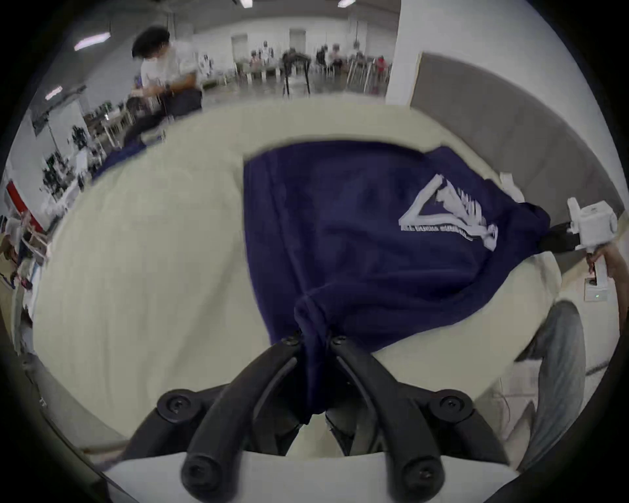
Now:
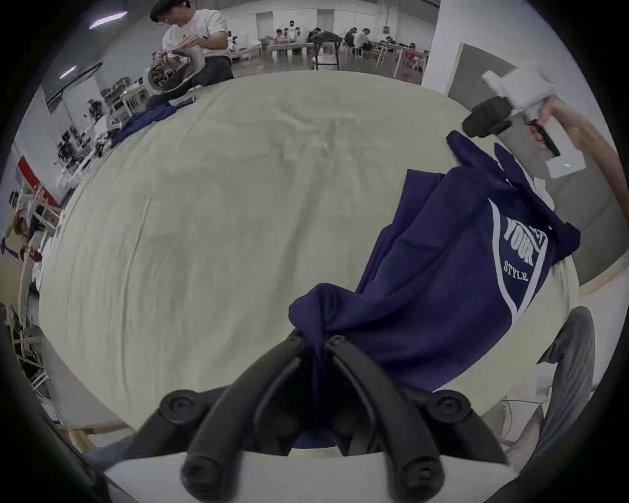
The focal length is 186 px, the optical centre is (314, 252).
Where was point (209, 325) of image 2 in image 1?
[162, 342]
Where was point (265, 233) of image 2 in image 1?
[201, 265]
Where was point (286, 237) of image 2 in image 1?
[216, 267]
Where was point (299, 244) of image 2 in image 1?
[226, 273]
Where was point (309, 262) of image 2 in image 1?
[233, 288]
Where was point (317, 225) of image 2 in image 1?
[242, 254]
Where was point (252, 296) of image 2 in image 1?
[191, 318]
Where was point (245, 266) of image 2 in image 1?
[186, 293]
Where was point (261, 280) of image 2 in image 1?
[197, 305]
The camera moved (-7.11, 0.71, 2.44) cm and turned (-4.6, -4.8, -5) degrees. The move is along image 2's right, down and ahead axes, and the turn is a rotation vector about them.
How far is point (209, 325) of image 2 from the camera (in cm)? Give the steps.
Same point in image 1: (162, 342)
Lens distortion: too large to triangulate
Depth by eye ≈ 15.0 cm
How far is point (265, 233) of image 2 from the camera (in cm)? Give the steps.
Same point in image 1: (201, 265)
Lens distortion: too large to triangulate
Depth by eye ≈ 18.9 cm
